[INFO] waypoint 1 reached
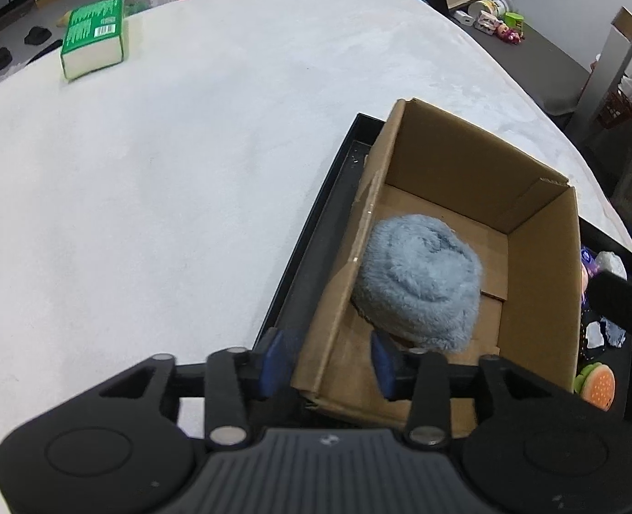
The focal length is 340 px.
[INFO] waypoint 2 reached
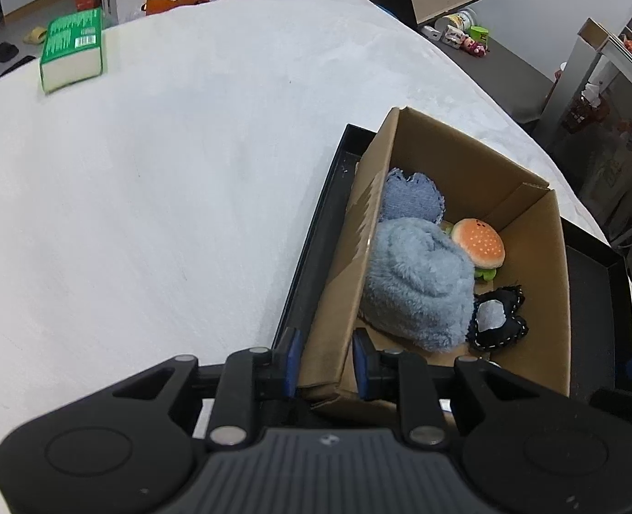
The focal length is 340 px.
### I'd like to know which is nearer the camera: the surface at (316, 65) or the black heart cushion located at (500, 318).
black heart cushion located at (500, 318)

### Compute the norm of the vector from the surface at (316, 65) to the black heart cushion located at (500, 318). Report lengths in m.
0.375

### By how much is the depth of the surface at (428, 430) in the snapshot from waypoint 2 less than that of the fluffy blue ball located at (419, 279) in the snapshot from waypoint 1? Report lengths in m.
0.116

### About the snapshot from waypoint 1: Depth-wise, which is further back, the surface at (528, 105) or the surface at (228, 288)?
surface at (528, 105)

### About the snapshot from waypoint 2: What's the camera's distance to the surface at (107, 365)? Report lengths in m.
0.197

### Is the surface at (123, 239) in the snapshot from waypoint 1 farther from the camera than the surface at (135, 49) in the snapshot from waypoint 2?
no

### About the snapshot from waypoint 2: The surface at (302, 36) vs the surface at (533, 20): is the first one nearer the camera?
yes

